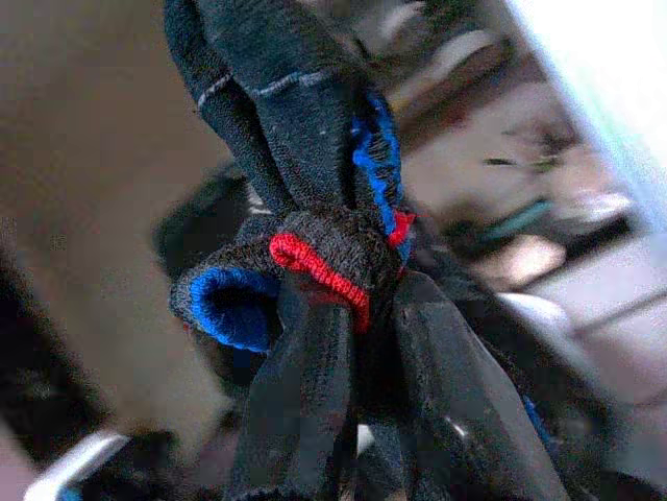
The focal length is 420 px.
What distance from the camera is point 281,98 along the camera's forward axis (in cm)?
9.4

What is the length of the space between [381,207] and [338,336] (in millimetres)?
38

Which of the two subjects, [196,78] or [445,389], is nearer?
[445,389]

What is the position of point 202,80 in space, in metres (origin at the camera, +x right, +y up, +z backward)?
(-0.035, 0.044, -0.110)

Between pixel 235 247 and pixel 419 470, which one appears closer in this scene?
pixel 419 470

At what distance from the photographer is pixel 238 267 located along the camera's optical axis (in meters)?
0.096

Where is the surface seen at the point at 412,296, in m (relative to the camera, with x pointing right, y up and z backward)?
(0.015, -0.010, -0.080)

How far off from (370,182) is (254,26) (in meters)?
0.042

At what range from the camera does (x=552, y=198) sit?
3.556 ft

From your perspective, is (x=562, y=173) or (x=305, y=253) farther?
(x=562, y=173)

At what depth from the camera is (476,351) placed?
68 mm

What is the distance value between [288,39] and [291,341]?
0.063 metres

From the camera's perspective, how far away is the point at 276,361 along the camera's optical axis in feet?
0.217

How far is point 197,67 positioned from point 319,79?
39 millimetres

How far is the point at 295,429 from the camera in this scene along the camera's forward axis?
57 mm

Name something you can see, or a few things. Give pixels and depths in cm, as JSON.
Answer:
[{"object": "dark sock", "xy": [302, 197], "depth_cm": 10.7}]

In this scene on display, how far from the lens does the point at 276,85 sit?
0.305 feet

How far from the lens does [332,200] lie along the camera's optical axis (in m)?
0.100
